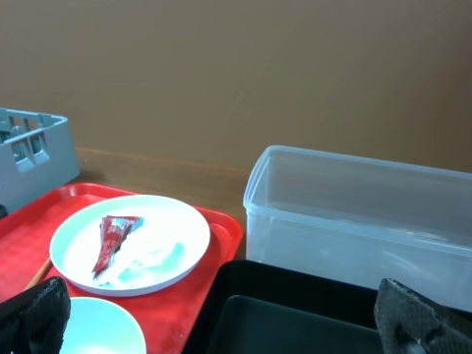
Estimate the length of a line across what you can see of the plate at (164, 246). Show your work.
Physical size ≈ 17.8 cm
Edges: (50, 245), (206, 245)
Apparent size = 206 − 50 = 156 px
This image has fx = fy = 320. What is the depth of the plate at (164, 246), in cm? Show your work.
Distance from the camera = focal length × physical size ÷ apparent size = 320 × 17.8 ÷ 156 = 36.5 cm
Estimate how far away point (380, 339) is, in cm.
29.4
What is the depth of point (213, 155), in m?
0.64
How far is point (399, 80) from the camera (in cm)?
50.9
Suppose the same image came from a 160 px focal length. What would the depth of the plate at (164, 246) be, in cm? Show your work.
Distance from the camera = focal length × physical size ÷ apparent size = 160 × 17.8 ÷ 156 = 18.3 cm
